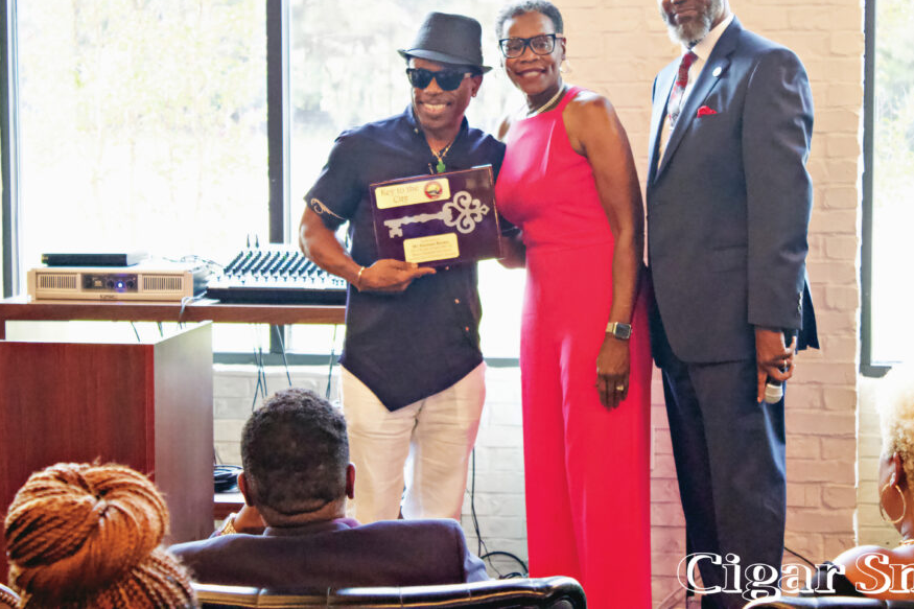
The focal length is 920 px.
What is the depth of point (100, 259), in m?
2.980
